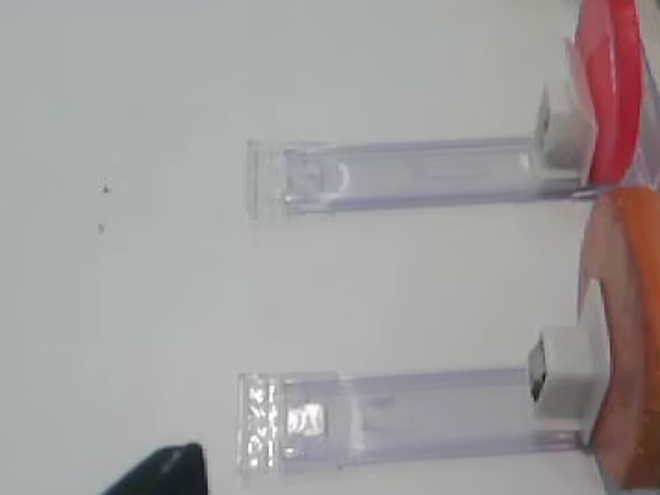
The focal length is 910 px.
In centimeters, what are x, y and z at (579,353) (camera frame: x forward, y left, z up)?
(29.6, -8.3, -3.5)

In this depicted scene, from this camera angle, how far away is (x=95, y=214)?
40.1cm

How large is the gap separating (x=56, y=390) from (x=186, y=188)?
0.335 ft

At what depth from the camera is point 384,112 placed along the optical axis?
1.384 feet

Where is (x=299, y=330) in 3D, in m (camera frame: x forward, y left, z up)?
(0.360, 0.012, -0.033)

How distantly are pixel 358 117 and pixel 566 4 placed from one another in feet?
0.418

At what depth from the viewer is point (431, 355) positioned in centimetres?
34.9

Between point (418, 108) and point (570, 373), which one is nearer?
point (570, 373)

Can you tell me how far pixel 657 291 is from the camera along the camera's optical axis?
0.809ft

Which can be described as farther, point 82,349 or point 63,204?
point 63,204

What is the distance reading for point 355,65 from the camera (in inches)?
17.33

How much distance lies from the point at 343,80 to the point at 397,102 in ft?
0.097

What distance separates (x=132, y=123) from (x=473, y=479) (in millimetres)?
226

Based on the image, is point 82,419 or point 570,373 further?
point 82,419

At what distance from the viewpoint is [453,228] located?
382 millimetres

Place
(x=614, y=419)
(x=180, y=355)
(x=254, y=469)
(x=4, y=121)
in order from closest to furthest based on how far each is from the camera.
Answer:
(x=614, y=419)
(x=254, y=469)
(x=180, y=355)
(x=4, y=121)

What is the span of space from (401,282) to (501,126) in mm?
95

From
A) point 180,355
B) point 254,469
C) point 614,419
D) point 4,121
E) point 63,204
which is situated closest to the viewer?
point 614,419

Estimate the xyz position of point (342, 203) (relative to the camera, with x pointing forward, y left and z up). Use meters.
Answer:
(0.394, -0.005, 0.019)

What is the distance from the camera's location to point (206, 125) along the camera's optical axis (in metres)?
0.425

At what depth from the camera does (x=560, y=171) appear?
0.385 meters

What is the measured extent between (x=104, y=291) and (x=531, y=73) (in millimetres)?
217

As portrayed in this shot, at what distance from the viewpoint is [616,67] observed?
33.1cm
